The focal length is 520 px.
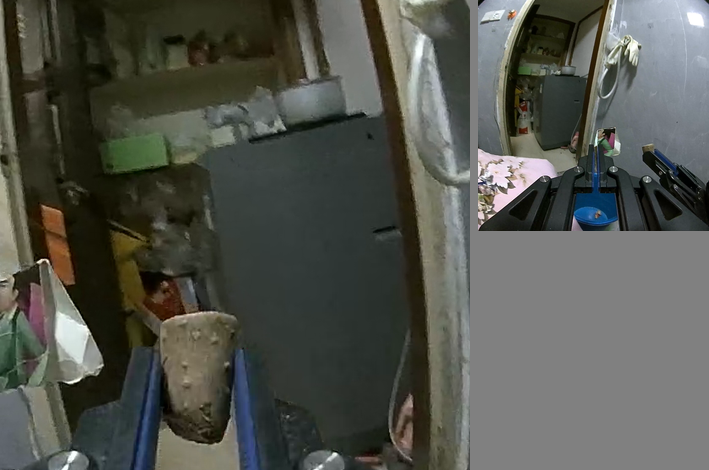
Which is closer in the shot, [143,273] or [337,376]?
[337,376]

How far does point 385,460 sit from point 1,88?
1211 millimetres

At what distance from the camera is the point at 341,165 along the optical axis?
3.894ft

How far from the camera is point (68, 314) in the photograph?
15.5 centimetres

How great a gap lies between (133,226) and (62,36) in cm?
71.7

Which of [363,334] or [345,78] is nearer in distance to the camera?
[363,334]

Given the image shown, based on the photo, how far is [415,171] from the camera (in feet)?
2.769

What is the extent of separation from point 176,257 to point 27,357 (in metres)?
1.630

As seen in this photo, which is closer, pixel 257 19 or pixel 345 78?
pixel 345 78

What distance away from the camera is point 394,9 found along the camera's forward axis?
807 millimetres

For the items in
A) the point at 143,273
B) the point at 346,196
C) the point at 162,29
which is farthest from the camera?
the point at 162,29

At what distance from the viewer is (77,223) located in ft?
5.239

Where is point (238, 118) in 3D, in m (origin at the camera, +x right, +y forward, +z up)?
(0.017, 2.124, 0.484)

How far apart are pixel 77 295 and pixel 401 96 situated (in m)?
1.185

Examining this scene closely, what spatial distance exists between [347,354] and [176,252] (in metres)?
0.772

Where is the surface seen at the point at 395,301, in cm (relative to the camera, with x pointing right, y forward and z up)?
(39.0, 121.0, -16.0)

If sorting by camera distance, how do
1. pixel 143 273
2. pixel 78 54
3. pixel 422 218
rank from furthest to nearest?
pixel 143 273
pixel 78 54
pixel 422 218

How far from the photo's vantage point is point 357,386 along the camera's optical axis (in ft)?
3.988

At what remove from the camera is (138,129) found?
2.076m

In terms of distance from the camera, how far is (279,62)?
202.7cm

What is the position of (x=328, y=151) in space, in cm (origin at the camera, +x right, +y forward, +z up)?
(21.8, 118.1, 19.3)

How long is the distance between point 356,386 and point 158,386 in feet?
3.945

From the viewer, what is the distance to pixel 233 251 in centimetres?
115.8
